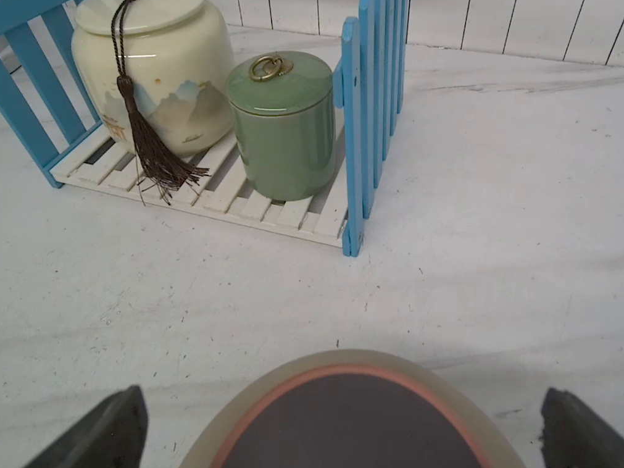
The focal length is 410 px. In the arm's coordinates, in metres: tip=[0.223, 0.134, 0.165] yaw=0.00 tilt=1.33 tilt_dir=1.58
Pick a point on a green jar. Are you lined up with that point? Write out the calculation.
Green jar: pixel (278, 87)
Spot straight below the gripper: (346, 432)
Offset right in the picture ≈ -0.050 m
Offset up in the picture ≈ 0.219 m
Picture right, in the arm's axes = (cos(yaw), sin(yaw)) = (cos(0.00), sin(0.00)) = (1.000, 0.000)
Picture up, in the arm's axes = (-sin(yaw), cos(yaw)) = (0.000, 1.000)
Move = offset right × picture right + offset up × picture up = -0.050 × (1.000, 0.000) + 0.219 × (0.000, 1.000) = (-0.050, 0.219) m
Goal = tip + move = (0.223, 0.134) + (-0.050, 0.219) = (0.173, 0.353) m
Distance to move = √((-0.050)² + 0.219²) = 0.225 m
Lined up (within 0.02 m)? 0.225 ≥ 0.02, so no
